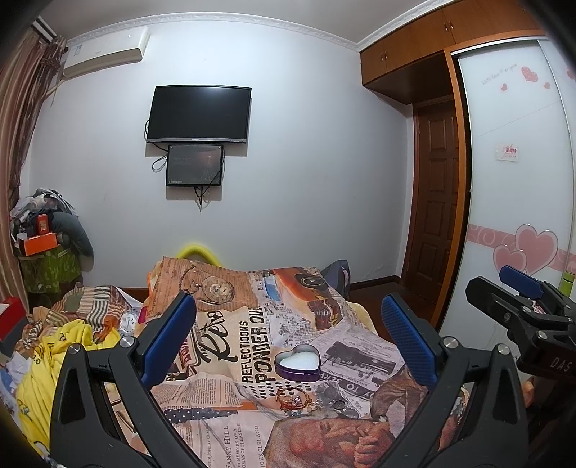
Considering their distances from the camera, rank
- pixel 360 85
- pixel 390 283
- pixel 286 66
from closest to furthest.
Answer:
pixel 286 66
pixel 360 85
pixel 390 283

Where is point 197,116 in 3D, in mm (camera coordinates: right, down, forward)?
(-633, -800, 1293)

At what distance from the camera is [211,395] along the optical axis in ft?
0.95

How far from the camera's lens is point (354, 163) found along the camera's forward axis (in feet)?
6.11

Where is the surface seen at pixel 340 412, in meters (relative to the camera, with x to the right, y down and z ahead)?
(0.091, 0.320, 0.290)

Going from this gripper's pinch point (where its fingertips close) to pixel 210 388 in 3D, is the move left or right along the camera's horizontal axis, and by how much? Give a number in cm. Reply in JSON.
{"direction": "left", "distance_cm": 14.0}

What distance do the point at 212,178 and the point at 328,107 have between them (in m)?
1.15

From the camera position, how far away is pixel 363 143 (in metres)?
1.86

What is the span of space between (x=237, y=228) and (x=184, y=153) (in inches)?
26.35

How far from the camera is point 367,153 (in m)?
1.89

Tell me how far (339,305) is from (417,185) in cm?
184.8

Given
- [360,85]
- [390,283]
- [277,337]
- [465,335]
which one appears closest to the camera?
[277,337]

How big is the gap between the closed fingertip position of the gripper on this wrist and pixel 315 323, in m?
0.56

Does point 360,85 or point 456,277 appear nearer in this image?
point 456,277

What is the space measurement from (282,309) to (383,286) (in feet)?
6.01

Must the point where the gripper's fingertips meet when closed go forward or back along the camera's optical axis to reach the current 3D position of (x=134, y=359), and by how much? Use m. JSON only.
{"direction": "back", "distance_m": 0.074}

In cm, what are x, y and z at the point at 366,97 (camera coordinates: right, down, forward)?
(75.6, -131.8, 178.1)

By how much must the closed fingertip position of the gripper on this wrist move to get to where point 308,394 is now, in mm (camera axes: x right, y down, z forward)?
(38, 277, 211)

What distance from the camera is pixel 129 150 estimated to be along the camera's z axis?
122.4 cm

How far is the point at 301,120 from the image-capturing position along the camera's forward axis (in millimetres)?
1624

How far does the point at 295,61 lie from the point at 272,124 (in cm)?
68.1

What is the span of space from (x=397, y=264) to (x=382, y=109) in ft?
5.61

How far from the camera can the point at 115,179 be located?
4.001 feet

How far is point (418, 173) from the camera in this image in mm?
1970

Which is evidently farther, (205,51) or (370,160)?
(370,160)

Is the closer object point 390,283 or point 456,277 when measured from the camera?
point 456,277

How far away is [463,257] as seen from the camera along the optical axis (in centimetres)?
102.1
